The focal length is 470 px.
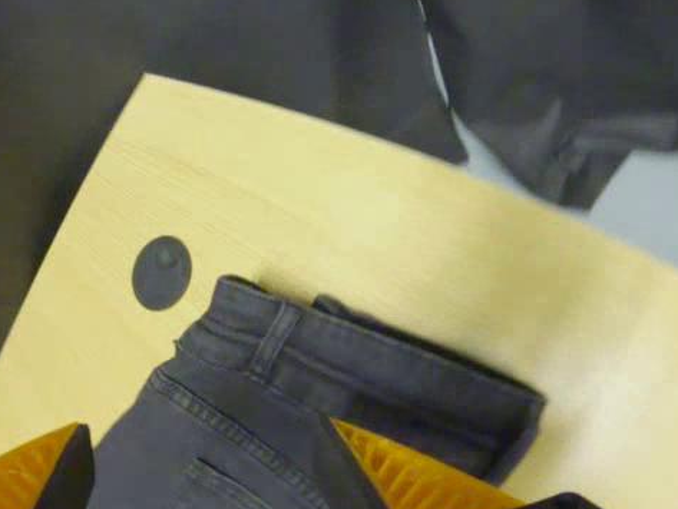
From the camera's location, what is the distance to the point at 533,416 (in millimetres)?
191

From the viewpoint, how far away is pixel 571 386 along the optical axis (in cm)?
20.1

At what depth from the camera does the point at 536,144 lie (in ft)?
2.843

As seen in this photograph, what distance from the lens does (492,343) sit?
0.222 m

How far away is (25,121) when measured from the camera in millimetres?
278

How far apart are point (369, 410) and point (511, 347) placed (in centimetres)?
7.9

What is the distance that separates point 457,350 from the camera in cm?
22.8

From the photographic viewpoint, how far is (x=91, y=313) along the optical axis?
0.331 meters

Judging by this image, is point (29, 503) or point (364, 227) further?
point (364, 227)

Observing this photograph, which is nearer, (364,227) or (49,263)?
(364,227)

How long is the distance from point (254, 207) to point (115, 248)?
0.431ft

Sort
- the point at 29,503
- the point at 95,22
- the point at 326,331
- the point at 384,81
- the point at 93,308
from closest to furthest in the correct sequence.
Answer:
1. the point at 29,503
2. the point at 326,331
3. the point at 95,22
4. the point at 93,308
5. the point at 384,81

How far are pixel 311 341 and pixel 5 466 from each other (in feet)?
0.534

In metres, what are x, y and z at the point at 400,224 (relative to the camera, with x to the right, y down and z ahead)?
(0.035, -0.018, 0.255)

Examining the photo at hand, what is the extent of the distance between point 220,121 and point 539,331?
0.871 feet

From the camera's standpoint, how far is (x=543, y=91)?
764 mm

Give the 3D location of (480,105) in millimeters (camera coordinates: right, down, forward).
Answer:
(291, -311, 818)

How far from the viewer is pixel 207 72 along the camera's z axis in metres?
0.388

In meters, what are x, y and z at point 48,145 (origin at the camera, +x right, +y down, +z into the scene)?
(-0.231, -0.104, 0.309)

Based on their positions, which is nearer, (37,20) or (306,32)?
(37,20)

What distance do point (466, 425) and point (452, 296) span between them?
0.074 metres

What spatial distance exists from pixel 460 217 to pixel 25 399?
0.416m

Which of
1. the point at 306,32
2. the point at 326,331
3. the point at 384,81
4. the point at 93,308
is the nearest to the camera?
the point at 326,331
